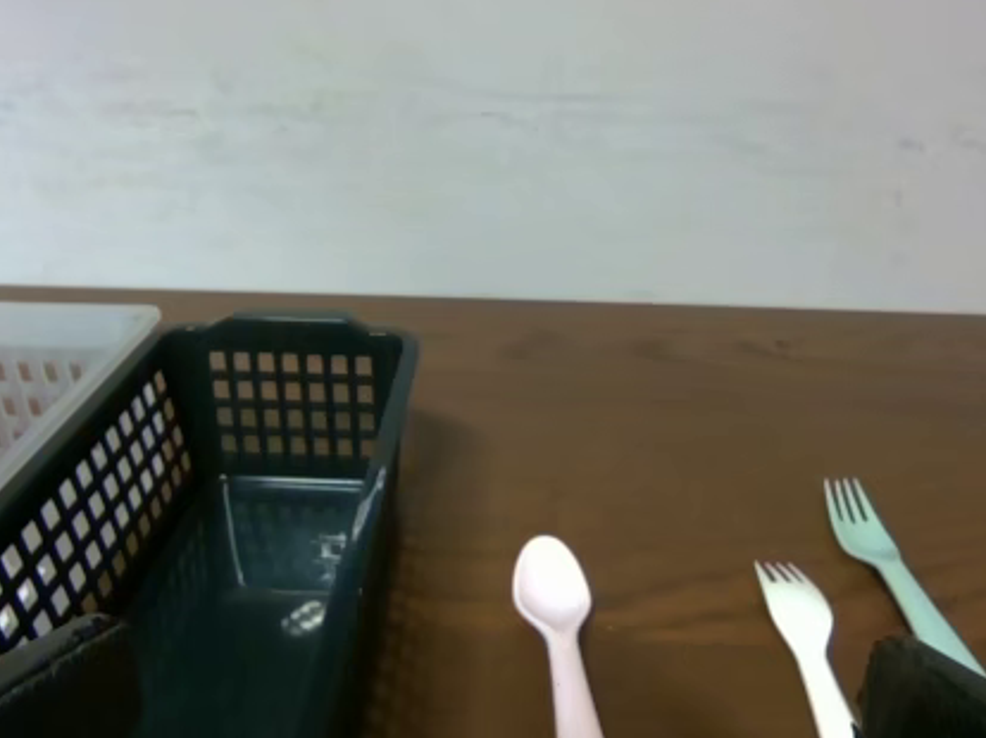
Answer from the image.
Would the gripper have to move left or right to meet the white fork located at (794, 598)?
right

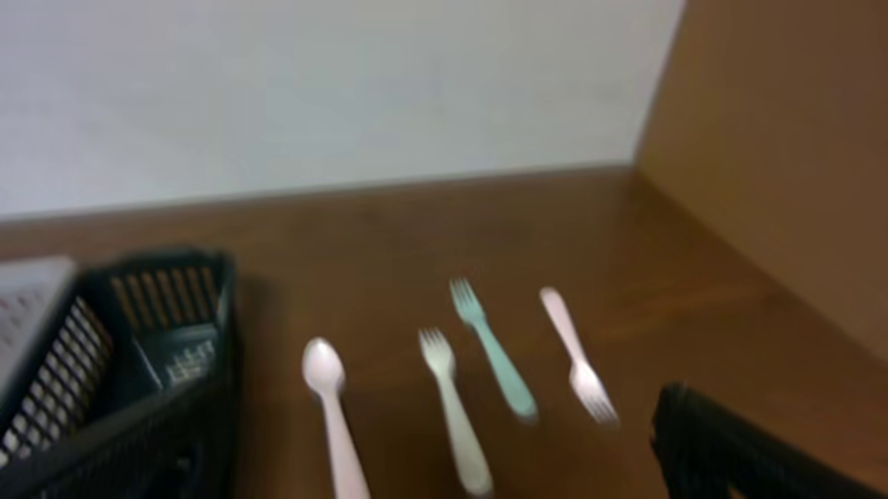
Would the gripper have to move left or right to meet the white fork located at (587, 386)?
right

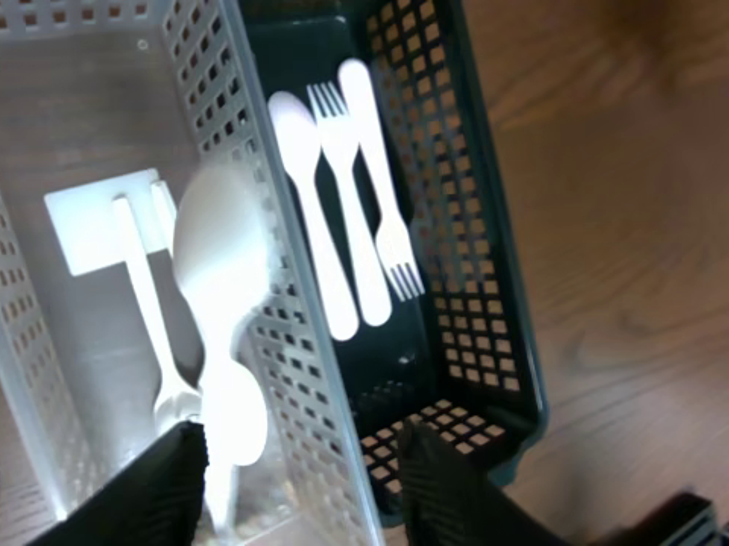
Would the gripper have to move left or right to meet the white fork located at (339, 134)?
right

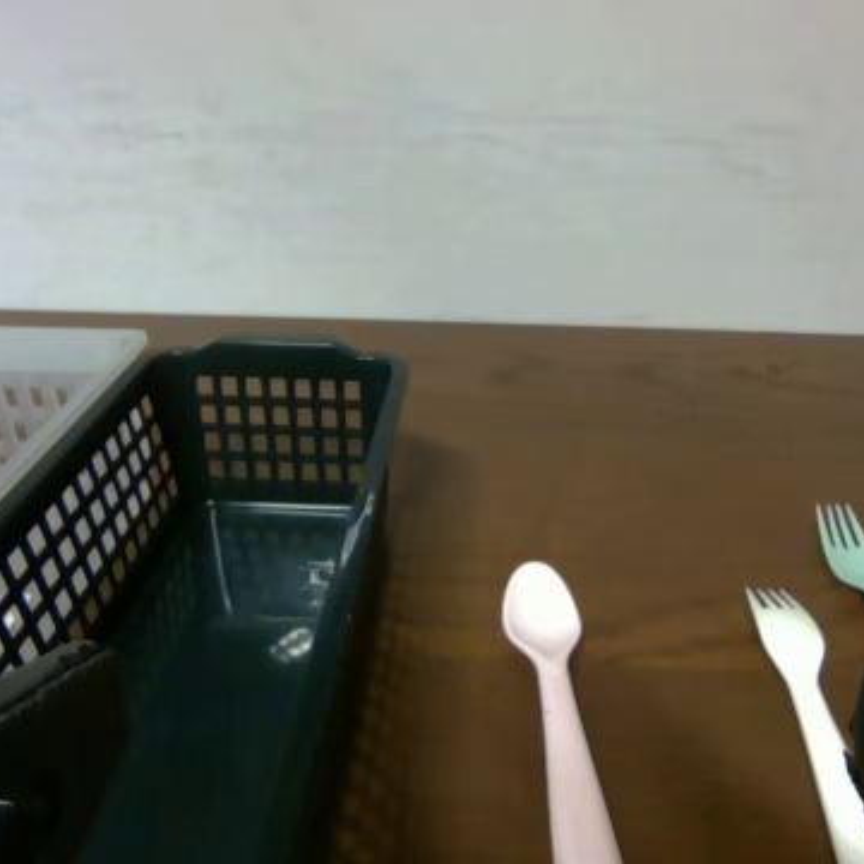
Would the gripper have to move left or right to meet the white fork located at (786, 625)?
right

